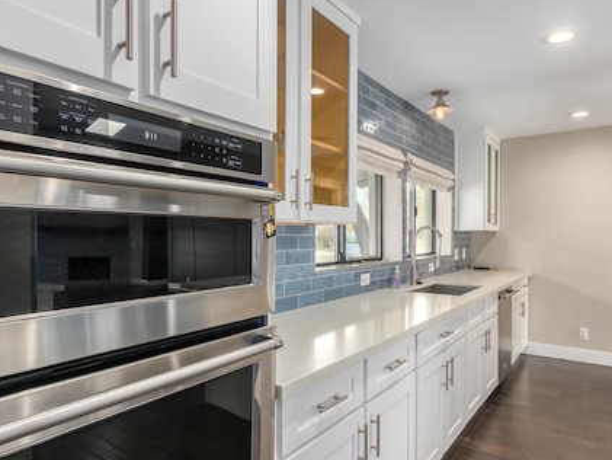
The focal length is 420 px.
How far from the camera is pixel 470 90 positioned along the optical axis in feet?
10.5

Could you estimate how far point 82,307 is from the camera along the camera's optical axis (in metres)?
0.71

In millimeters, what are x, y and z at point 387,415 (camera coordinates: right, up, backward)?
(337, -762, -1699)

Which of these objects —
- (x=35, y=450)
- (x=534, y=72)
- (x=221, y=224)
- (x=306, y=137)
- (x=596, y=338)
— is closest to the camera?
(x=35, y=450)

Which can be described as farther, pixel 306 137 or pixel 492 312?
pixel 492 312

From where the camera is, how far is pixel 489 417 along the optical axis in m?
3.02

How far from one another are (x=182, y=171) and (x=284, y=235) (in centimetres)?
130

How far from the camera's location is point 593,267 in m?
4.30

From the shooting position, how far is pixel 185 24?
92cm

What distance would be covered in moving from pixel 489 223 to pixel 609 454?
2.47m

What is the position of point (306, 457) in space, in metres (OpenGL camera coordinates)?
(0.00, -0.68, -1.24)

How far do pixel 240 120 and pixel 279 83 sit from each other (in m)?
0.63

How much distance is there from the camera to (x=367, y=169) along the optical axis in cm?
284

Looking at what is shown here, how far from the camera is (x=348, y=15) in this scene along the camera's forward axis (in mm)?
2060

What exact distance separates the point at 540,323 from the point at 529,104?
2.50 metres

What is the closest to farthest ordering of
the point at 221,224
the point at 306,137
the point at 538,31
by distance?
the point at 221,224 < the point at 306,137 < the point at 538,31

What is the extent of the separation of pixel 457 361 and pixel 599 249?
287 centimetres

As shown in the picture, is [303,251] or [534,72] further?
[534,72]

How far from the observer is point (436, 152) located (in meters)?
4.03

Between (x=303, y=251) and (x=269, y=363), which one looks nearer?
(x=269, y=363)

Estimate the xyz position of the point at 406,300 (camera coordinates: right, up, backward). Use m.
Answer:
(0.63, -0.44, -2.56)

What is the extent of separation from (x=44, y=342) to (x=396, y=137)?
9.79 ft

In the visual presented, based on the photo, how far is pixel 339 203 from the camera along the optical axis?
1.99 metres
